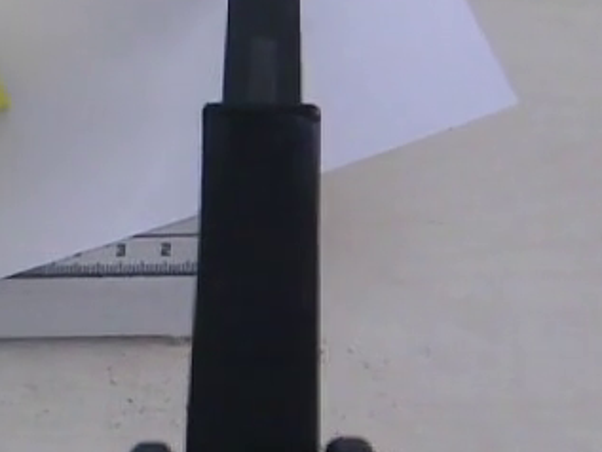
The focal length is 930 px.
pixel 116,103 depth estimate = 8.8 in
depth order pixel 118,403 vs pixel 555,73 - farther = pixel 555,73
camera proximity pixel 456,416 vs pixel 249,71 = pixel 249,71
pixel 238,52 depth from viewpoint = 5.2 in
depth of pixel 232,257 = 4.5 in
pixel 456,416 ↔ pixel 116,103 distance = 4.4 in
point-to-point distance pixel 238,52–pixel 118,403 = 4.9 in
